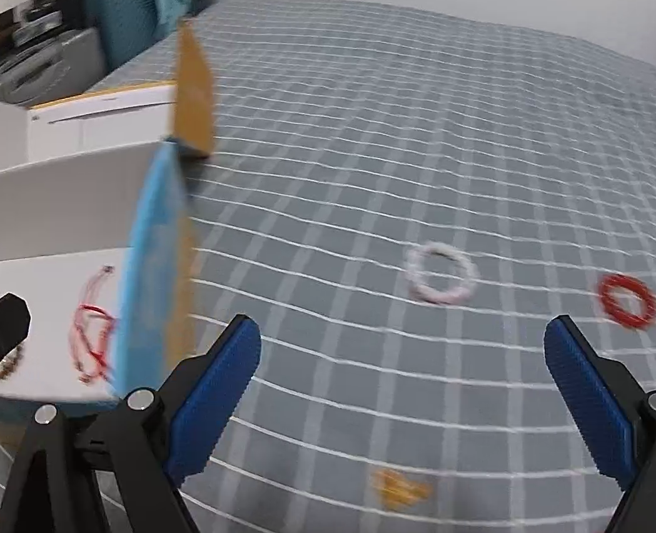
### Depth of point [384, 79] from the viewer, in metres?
~0.690 metres

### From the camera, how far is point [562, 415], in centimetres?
~24.1 centimetres

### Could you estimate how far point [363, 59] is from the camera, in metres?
~0.764 metres

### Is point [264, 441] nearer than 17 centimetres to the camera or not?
no

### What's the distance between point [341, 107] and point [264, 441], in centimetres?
~53.1 centimetres

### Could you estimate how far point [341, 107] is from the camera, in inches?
~24.0 inches

